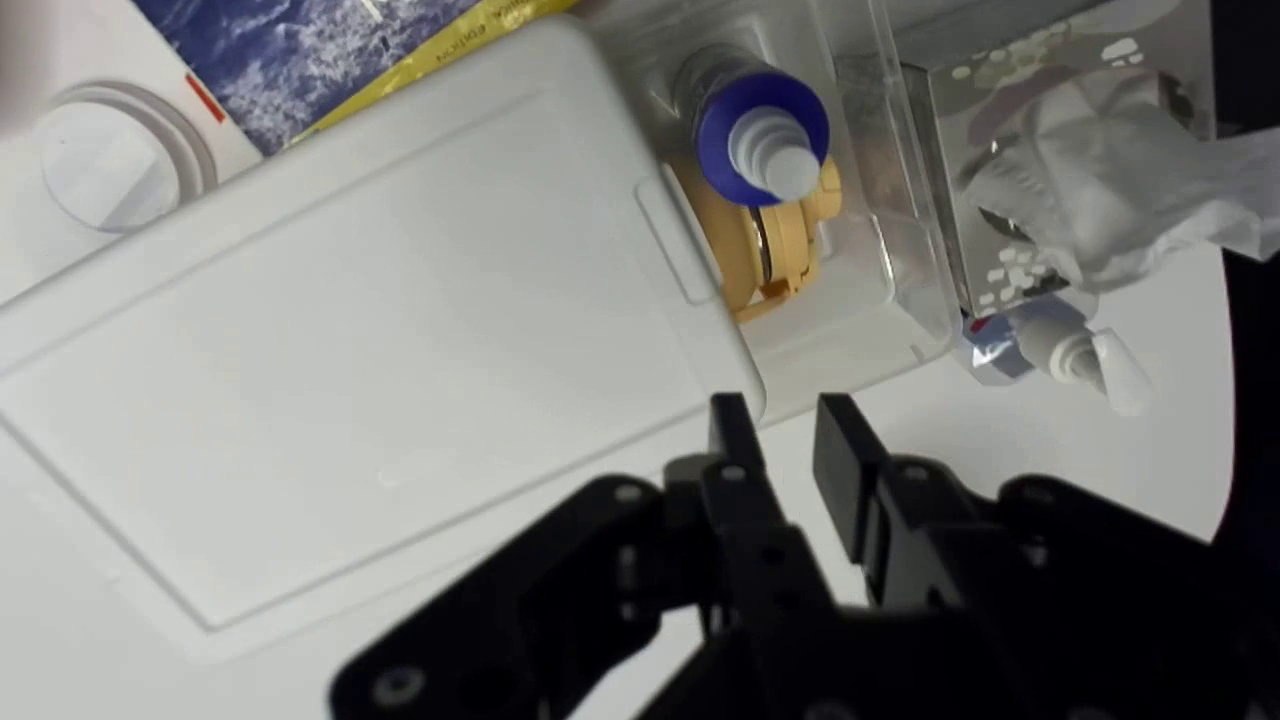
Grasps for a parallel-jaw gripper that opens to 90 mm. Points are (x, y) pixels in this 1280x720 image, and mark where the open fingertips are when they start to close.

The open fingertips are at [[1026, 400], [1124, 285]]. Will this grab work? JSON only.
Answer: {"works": true}

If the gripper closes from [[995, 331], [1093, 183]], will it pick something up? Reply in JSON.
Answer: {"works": false, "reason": "misses"}

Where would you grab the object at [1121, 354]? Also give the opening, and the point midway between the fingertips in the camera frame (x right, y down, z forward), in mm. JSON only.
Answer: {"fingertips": [[1034, 415], [1131, 282]], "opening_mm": 70, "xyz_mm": [195, -5, 330]}

